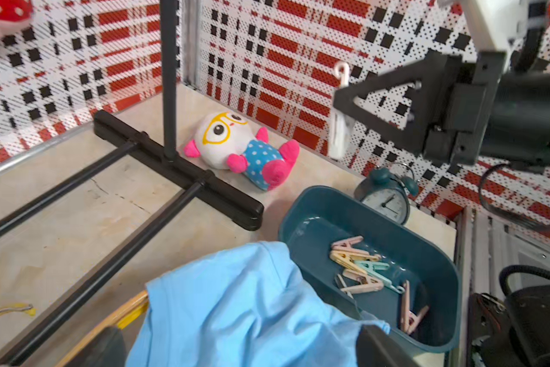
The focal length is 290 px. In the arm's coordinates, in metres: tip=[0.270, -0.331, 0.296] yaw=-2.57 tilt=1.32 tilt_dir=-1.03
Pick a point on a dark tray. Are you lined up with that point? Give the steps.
Dark tray: at (446, 279)
Spot straight below the gripper: below the picture
Offset right in the picture ~ 0.332 m
Offset up in the picture ~ 0.181 m
Picture right, in the arm's axes = (cos(yaw), sin(yaw)) = (cos(-2.57), sin(-2.57)) = (-0.841, -0.541)
Picture up, in the arm's axes = (-sin(yaw), cos(yaw)) = (0.541, -0.841)
Move = offset right * picture right + offset up * picture up = 0.332 * (-0.841, -0.541) + 0.181 * (0.541, -0.841) = (-0.181, -0.332) m
Goal = tip + move = (0.270, -0.331) + (-0.181, -0.332) = (0.089, -0.663) m
Length of the move = sqrt((-0.181)**2 + (-0.332)**2) = 0.378 m
Lined up (within 0.02 m)? 0.378 >= 0.02, so no
